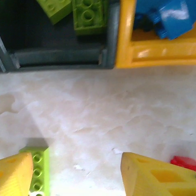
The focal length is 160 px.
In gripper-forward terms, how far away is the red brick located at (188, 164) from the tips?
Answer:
5.1 cm
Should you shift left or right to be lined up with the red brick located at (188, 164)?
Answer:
right
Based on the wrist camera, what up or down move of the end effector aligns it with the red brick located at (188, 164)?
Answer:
6.0 cm down
